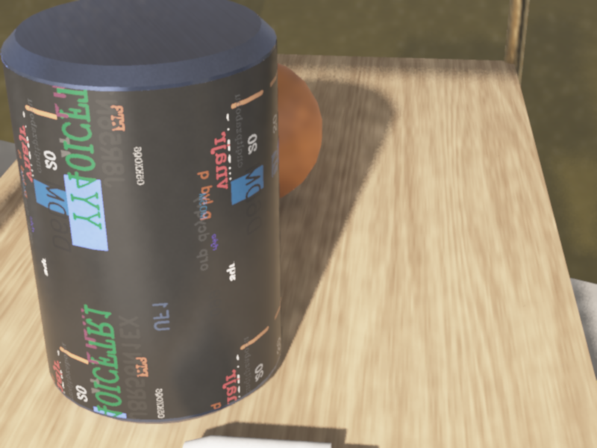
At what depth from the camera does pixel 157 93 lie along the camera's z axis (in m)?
0.241

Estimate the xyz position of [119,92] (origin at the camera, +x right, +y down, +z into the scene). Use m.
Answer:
(-0.043, -0.032, 0.240)

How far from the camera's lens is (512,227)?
1.309 feet

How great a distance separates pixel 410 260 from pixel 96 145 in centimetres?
16.2

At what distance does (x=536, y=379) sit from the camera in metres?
0.311

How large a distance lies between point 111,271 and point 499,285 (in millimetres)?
156

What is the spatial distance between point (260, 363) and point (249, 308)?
0.022 meters

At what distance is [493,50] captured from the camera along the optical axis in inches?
140.36

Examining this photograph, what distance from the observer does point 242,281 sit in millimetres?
279

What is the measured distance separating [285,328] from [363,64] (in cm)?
27.1

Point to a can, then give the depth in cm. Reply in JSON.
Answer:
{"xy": [151, 201], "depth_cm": 25.4}

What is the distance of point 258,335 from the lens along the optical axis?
0.961 feet

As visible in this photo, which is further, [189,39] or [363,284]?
[363,284]

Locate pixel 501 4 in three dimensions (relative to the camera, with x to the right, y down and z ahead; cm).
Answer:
(83.1, -90.1, 408.8)

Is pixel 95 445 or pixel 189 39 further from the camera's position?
pixel 95 445

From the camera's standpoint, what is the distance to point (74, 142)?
9.79 inches

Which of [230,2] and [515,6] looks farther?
[515,6]

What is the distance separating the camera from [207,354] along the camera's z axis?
0.922ft
